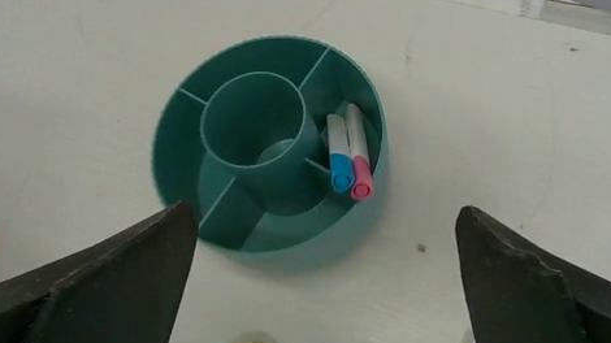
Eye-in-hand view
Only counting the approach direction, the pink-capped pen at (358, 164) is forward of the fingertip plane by 0.10 m.
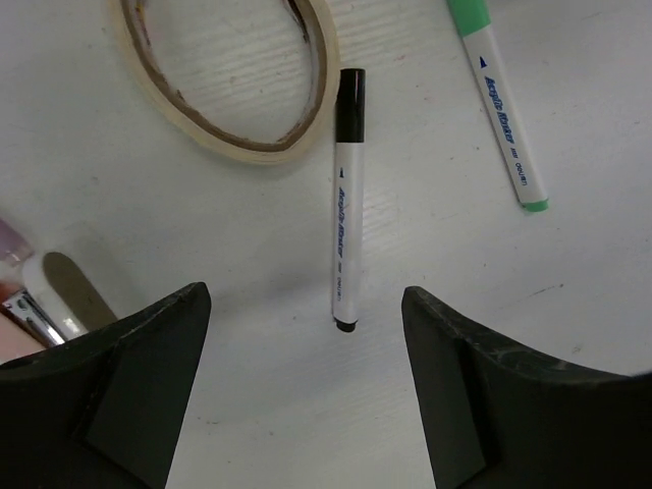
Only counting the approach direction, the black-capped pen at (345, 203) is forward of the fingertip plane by 0.05 m.
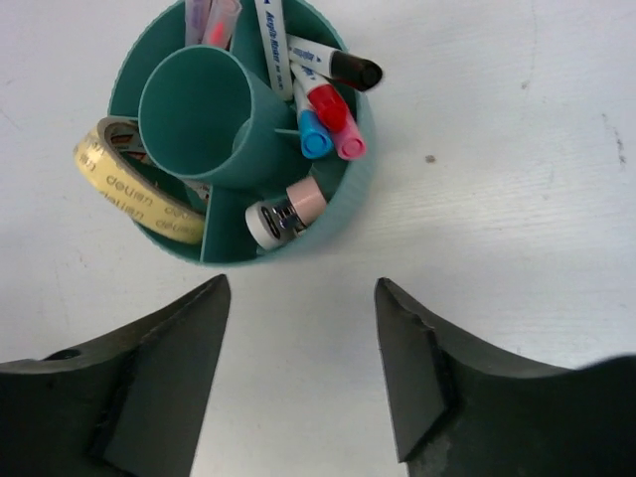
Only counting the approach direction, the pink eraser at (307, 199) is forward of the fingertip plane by 0.06 m.
